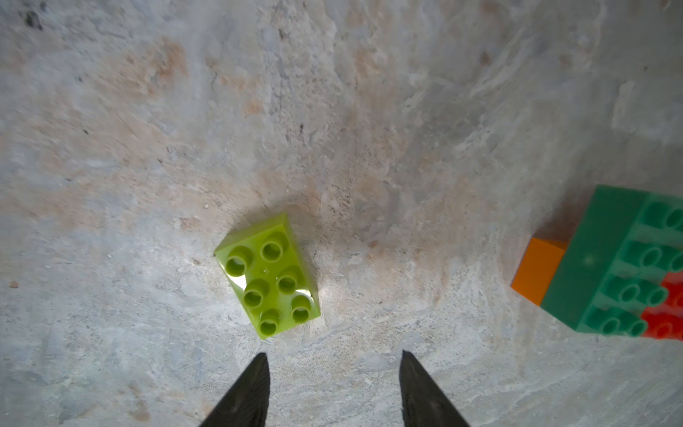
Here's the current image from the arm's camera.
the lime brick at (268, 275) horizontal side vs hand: left
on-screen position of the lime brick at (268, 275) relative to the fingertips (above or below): above
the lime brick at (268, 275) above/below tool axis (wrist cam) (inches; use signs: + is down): -1
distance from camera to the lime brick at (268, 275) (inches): 4
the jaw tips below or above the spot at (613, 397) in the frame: above
